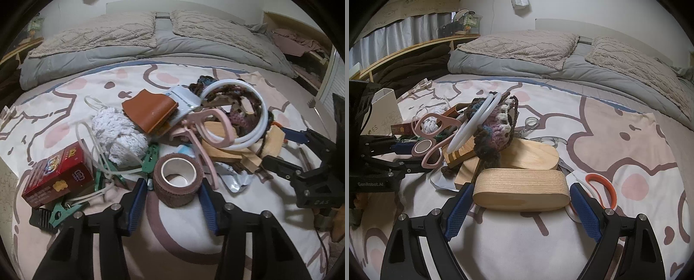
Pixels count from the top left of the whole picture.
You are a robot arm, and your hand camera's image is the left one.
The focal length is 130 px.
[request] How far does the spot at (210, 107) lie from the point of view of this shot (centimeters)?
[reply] 14.3
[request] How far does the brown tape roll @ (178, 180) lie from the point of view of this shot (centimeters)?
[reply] 12.4
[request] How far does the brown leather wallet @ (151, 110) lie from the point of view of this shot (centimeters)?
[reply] 13.6
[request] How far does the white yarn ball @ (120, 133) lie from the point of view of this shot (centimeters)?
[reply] 11.7
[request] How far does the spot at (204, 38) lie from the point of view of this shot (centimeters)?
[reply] 49.2
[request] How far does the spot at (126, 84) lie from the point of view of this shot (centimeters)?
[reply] 23.8
